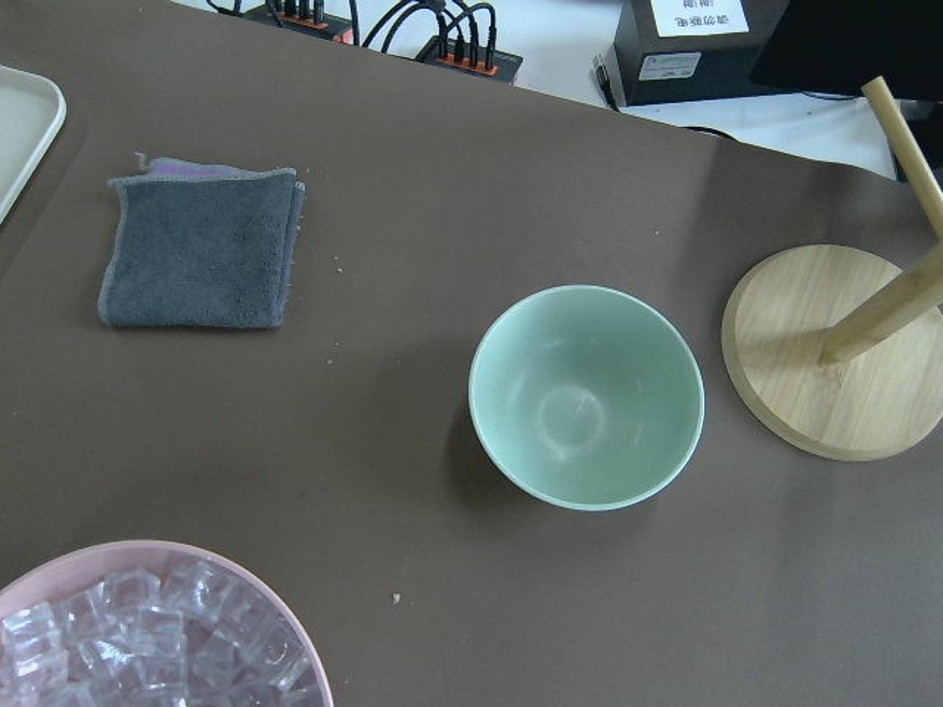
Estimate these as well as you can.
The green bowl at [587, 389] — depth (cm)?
I'd say 43.8 cm.
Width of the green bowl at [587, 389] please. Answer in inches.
5.3 in or so.
